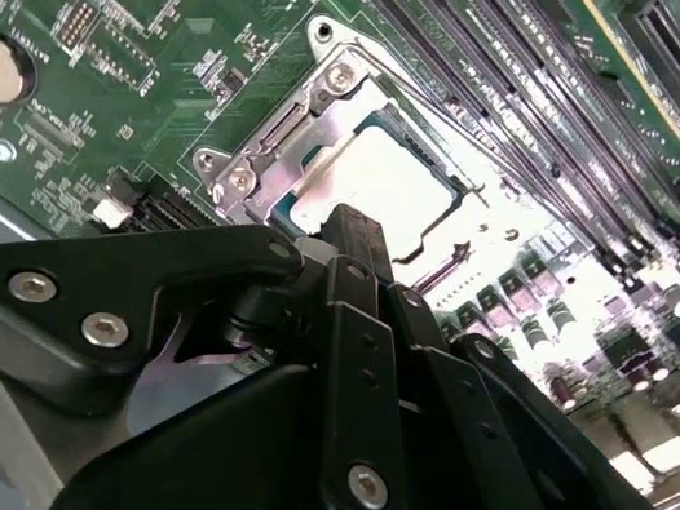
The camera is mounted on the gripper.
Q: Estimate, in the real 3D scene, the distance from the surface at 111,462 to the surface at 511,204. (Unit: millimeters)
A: 154 millimeters
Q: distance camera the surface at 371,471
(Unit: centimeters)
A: 6.5 centimeters
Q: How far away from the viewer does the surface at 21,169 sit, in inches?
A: 6.8 inches
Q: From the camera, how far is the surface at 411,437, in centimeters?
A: 8.5 centimeters
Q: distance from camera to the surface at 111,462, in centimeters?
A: 5.7 centimeters
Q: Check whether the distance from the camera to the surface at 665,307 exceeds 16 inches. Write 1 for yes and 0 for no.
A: 0
